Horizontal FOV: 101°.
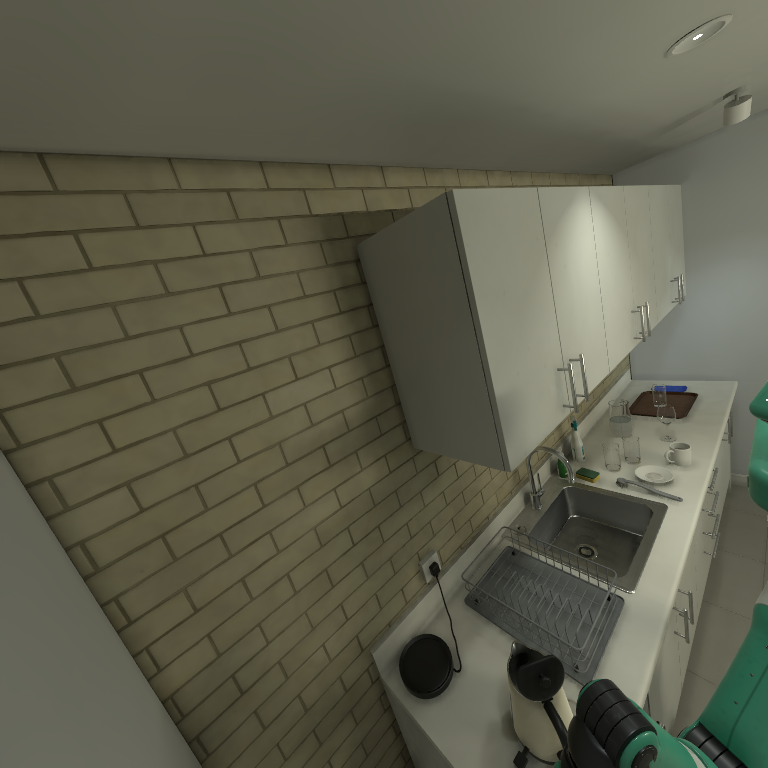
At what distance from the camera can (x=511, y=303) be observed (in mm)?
844

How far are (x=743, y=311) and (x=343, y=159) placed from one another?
279.4 centimetres

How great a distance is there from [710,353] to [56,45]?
3400 mm

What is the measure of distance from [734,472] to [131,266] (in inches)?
150.57

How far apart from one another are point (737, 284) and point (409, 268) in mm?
2603

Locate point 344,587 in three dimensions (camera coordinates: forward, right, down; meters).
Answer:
(0.993, -0.124, 0.639)

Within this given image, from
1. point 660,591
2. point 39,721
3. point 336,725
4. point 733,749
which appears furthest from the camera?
point 660,591

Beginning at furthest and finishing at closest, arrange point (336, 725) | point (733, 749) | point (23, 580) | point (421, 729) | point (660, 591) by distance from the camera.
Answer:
point (660, 591)
point (336, 725)
point (421, 729)
point (733, 749)
point (23, 580)

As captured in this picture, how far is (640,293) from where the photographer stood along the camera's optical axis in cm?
155.4

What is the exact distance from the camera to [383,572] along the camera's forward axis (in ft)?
3.569

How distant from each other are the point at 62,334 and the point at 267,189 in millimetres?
564

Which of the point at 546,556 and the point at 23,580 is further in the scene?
the point at 546,556

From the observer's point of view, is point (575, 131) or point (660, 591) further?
point (575, 131)

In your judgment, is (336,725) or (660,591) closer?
(336,725)

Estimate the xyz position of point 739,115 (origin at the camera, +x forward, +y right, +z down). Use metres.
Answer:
(1.334, 1.500, -1.133)

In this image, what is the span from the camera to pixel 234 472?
2.590 ft

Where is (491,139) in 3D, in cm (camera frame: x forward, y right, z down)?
(110.0, 37.4, -85.0)

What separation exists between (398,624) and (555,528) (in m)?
0.961

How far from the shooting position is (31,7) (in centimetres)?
36.5

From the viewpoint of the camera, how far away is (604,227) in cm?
124.5

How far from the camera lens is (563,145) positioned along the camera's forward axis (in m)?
1.383

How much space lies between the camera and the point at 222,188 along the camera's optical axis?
762mm

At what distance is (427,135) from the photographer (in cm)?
93.8
